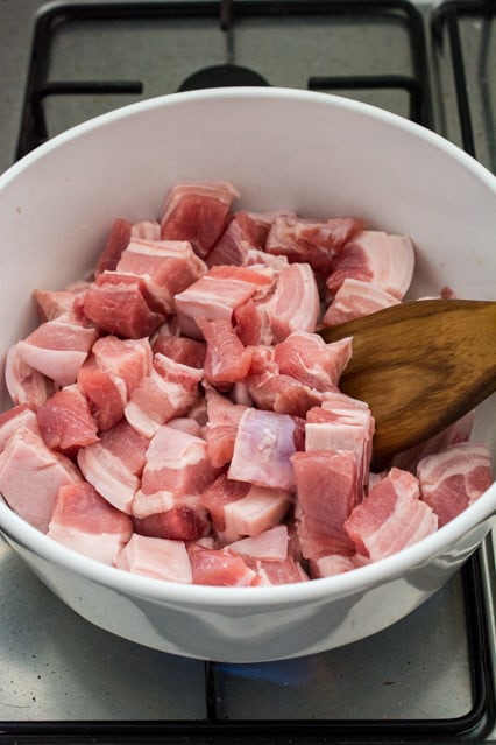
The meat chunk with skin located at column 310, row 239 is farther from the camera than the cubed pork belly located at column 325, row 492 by twelve centimetres.
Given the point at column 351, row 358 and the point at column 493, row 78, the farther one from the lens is the point at column 493, row 78.
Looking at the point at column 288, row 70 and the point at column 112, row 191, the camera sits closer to the point at column 112, row 191.
